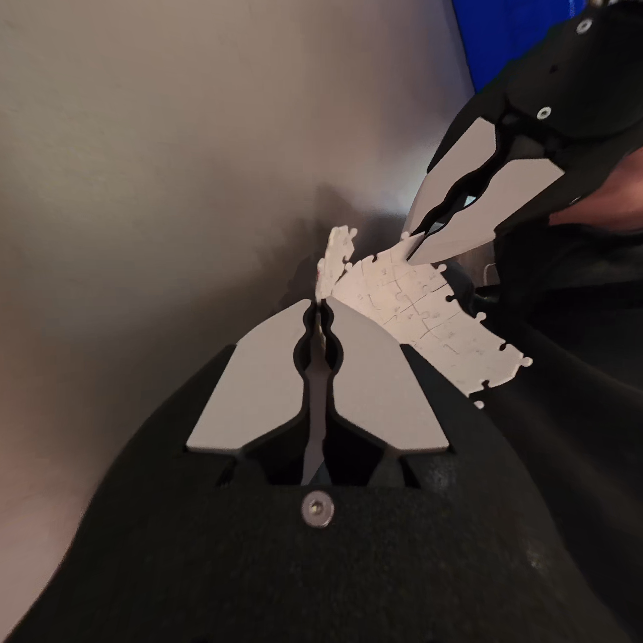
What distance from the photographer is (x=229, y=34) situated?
0.142m

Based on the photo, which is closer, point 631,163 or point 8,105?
point 8,105

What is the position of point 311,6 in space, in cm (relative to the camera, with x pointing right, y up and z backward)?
(-0.7, 21.0, -18.0)

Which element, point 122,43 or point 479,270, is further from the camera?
point 479,270

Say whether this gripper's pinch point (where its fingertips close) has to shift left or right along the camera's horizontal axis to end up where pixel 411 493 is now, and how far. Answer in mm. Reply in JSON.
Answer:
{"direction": "right", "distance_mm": 18}

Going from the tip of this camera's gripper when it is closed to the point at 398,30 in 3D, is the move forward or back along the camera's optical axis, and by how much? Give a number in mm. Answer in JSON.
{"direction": "forward", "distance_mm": 107}

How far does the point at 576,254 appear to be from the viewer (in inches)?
8.93

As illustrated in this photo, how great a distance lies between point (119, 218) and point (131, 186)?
0.016 m

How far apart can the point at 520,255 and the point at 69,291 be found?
0.328 meters

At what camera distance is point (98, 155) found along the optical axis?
106mm

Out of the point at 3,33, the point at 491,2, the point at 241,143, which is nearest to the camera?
the point at 3,33

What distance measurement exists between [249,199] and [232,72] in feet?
0.213

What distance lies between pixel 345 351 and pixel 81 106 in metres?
0.136

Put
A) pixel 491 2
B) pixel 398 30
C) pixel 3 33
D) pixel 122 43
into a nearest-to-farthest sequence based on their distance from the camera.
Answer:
pixel 3 33
pixel 122 43
pixel 398 30
pixel 491 2

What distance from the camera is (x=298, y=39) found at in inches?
6.80

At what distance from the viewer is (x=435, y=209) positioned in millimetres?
184

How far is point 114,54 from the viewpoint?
0.359 ft

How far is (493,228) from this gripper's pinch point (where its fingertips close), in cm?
11.5

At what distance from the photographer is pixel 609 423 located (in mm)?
202

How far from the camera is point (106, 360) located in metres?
0.108

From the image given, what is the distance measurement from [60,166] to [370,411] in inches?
5.45

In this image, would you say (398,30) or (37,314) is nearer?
(37,314)

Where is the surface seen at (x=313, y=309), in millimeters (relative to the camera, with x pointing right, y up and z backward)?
(-3, 5, -119)

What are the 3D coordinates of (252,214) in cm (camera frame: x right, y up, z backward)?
(-3.9, 6.0, -15.1)

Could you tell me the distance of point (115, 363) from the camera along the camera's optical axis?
4.33 inches

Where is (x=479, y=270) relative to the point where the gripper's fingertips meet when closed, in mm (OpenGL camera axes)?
(207, 57, -210)

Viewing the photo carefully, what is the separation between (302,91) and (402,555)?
0.229m
